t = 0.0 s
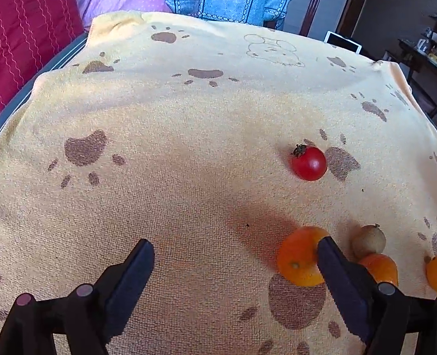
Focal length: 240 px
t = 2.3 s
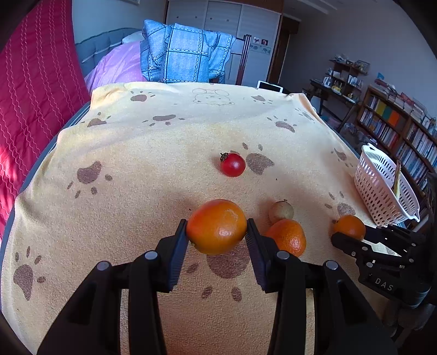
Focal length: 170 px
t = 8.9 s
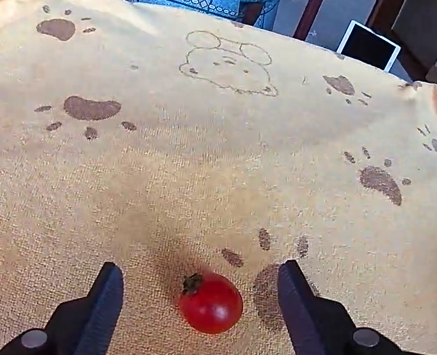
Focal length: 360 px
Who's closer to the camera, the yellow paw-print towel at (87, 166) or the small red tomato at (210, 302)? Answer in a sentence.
Between the yellow paw-print towel at (87, 166) and the small red tomato at (210, 302), the one closer to the camera is the small red tomato.

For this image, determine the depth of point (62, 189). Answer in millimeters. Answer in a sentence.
The depth of point (62, 189) is 190 mm.

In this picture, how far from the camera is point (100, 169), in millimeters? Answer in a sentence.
Point (100, 169) sits 205 mm from the camera.

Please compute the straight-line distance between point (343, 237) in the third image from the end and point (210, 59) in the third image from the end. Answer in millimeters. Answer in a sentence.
A straight line from point (343, 237) in the third image from the end to point (210, 59) in the third image from the end would be 266 mm long.

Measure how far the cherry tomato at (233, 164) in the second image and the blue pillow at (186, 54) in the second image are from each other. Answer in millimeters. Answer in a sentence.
The segment joining the cherry tomato at (233, 164) in the second image and the blue pillow at (186, 54) in the second image has a length of 550 mm.

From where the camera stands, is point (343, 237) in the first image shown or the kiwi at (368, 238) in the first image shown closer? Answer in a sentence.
Comparing how far point (343, 237) in the first image shown and the kiwi at (368, 238) in the first image shown are from the camera, the nearer is the kiwi at (368, 238) in the first image shown.

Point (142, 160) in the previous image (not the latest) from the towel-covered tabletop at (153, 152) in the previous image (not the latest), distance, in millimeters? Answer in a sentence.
The vector from point (142, 160) in the previous image (not the latest) to the towel-covered tabletop at (153, 152) in the previous image (not the latest) has a length of 17 mm.

